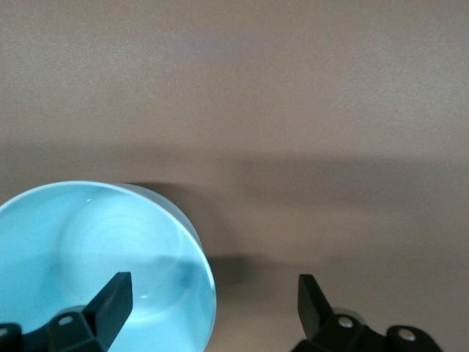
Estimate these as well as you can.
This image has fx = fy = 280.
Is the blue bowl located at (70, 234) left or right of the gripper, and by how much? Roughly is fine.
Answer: That's 9 centimetres to the left.
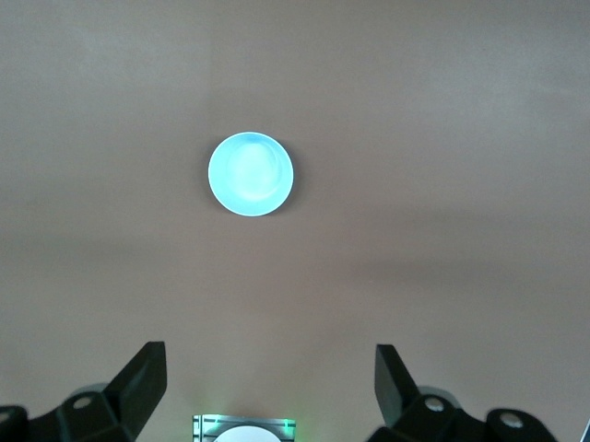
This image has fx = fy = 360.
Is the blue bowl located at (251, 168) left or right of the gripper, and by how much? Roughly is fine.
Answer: That's 6 centimetres to the left.
